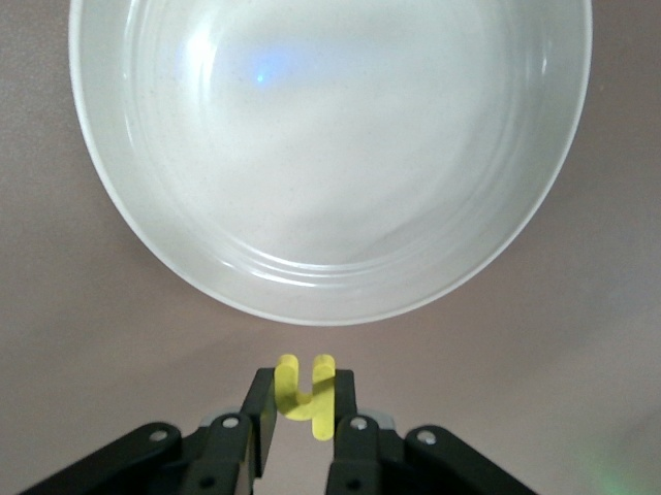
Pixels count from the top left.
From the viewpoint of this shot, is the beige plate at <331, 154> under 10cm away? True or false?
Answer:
False.
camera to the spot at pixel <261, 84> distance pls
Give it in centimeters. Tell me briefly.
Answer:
Estimated at 16.3cm.
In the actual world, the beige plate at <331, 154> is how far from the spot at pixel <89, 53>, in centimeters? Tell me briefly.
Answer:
Just about 9.7cm.
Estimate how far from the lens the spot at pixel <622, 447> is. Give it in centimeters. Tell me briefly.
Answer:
33.4cm or so.
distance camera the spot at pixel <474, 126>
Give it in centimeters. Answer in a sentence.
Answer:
It's about 18.6cm away.
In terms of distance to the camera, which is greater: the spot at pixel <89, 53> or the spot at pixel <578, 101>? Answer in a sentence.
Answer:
The farther one is the spot at pixel <578, 101>.
